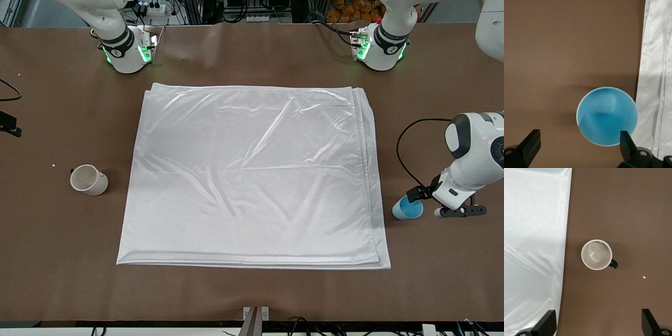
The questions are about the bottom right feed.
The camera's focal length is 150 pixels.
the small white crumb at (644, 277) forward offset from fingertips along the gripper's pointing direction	14.6 inches
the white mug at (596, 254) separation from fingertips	14.6 inches
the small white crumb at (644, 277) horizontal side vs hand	Right
